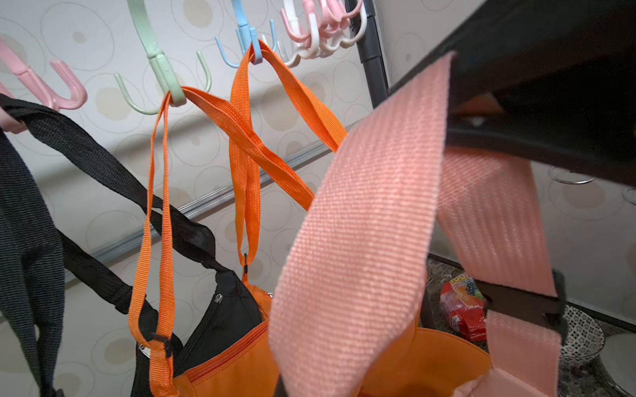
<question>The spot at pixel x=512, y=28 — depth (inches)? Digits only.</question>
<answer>2.5</answer>
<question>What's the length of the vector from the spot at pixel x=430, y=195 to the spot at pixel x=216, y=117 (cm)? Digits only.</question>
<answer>23.9</answer>
